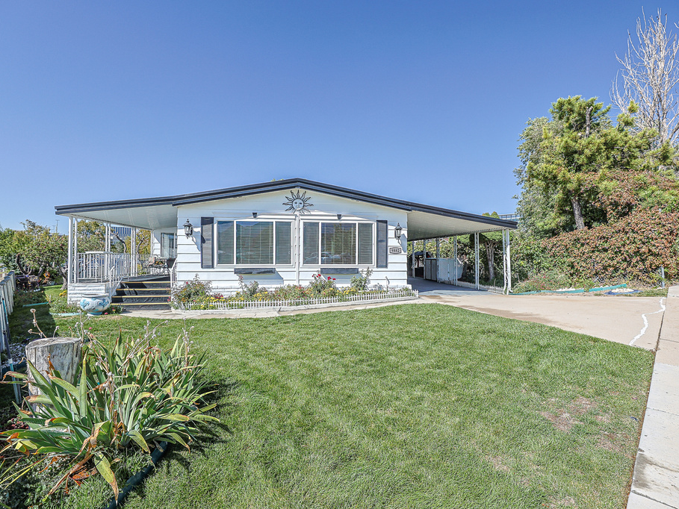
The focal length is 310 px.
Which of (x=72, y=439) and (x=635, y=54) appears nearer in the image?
(x=72, y=439)

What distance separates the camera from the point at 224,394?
10.4ft

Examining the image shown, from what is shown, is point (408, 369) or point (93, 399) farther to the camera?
point (408, 369)

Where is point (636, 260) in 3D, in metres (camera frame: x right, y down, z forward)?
(10.20, 0.18, 10.67)

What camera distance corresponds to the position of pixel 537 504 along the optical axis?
187 cm

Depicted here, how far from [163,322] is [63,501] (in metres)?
4.47

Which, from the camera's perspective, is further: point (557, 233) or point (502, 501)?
point (557, 233)

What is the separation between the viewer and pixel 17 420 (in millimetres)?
2357

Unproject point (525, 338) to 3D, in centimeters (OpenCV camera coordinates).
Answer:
(292, 131, 486)

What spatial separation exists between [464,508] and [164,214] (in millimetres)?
11547

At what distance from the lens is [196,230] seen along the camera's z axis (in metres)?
9.22

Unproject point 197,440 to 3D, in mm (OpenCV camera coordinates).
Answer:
(-1114, 1461, 2440)

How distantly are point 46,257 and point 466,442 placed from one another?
1754cm

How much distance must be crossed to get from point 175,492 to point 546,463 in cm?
254

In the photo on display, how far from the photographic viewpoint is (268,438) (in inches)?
98.3

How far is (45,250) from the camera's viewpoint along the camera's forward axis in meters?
13.3

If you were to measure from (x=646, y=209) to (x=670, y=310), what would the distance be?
650cm

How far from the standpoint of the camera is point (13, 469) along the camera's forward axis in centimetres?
203

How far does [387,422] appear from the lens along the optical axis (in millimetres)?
2735

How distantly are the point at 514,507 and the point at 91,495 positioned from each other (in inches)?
101

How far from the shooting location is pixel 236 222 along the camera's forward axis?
9.39 m

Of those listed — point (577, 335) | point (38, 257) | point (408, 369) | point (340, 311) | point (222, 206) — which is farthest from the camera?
point (38, 257)

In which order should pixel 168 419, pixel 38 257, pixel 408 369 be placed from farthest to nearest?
1. pixel 38 257
2. pixel 408 369
3. pixel 168 419
